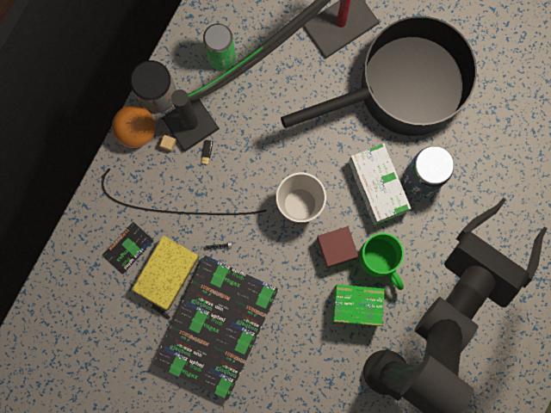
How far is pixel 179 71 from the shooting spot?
190.0 cm

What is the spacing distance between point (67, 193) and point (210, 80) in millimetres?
787

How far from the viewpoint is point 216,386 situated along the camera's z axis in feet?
5.905

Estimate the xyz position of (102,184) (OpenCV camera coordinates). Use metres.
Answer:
(-0.325, -0.041, 1.870)

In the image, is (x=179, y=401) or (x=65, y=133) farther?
(x=65, y=133)

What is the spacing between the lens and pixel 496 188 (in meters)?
1.870

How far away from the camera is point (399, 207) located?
1797mm

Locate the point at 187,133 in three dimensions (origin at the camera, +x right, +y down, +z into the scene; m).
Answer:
(-0.165, -0.136, 1.870)

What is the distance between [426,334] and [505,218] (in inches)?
21.47

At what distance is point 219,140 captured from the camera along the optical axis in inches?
74.14

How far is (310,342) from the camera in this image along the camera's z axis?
1835 millimetres

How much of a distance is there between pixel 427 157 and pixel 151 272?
53.9 centimetres

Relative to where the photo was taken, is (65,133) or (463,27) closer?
(463,27)

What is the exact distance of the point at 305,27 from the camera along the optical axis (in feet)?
6.225

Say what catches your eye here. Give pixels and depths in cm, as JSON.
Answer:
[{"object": "card", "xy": [127, 248], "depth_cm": 185.7}, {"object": "can", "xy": [219, 46], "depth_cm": 176.8}]

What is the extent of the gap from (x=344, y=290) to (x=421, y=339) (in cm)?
18.6

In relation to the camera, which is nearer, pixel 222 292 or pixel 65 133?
pixel 222 292

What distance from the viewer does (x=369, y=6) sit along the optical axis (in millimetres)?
1915
